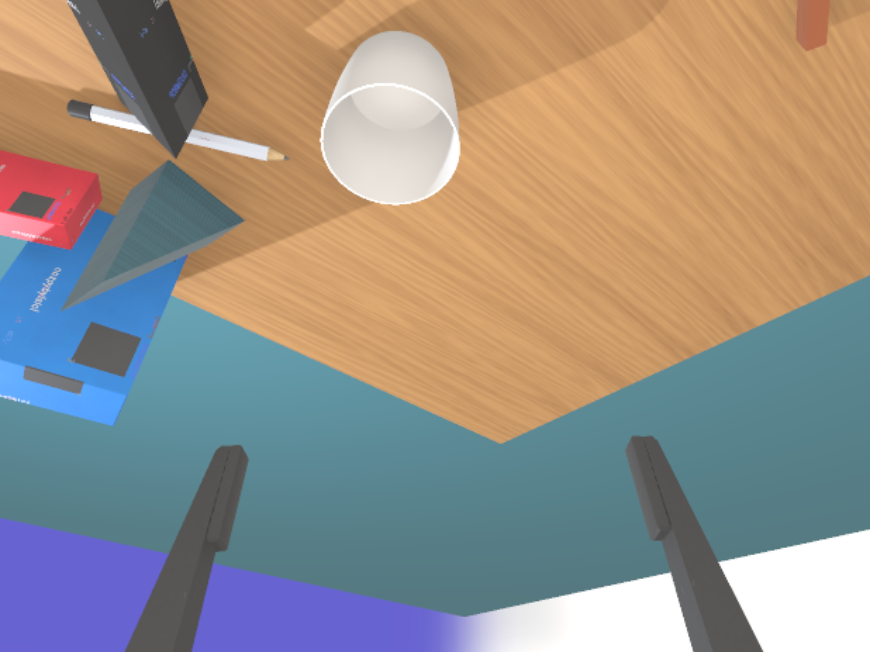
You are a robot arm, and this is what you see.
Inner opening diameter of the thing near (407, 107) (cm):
7.2
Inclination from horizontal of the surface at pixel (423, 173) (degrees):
87
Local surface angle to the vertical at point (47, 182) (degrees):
0
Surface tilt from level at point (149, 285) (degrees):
90
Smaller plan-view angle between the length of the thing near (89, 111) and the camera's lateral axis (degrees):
15
